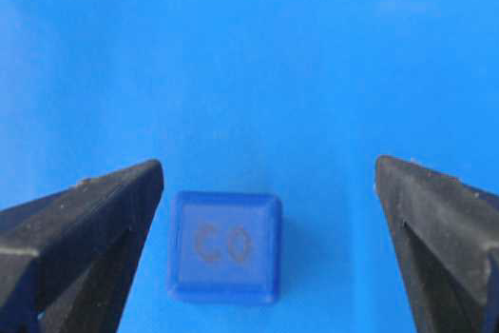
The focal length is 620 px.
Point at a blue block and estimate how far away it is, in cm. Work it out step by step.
Location: (224, 245)
Edge pixels: (222, 302), (227, 193)
Size in pixels = sqrt((227 - 222)**2 + (302 - 193)**2) = 109 px
True size ~ 3.9 cm
Distance from the camera = focal length * true size / size in pixels = 620 * 3.9 / 109 = 22.2 cm
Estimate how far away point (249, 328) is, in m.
0.255
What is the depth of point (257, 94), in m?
0.279
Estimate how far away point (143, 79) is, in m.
0.281
